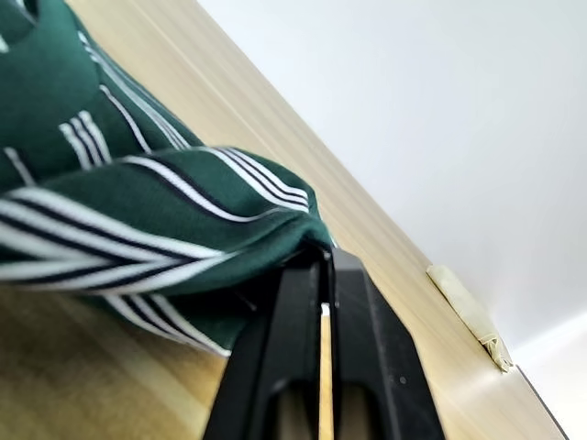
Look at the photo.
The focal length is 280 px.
Along the viewing direction, how far away is the spot at pixel 539,226? Report lengths in centimetres. Number only.
57.6
What's the distance to the spot at pixel 103,89 from the camera position? Report lengths in centimetres. Number only.
12.5
What's the depth to the spot at pixel 31,326? Report lengths in centimetres. Number only.
8.4
The spot at pixel 568,312 is how far from the camera? Report lengths in centimetres. Number only.
62.4
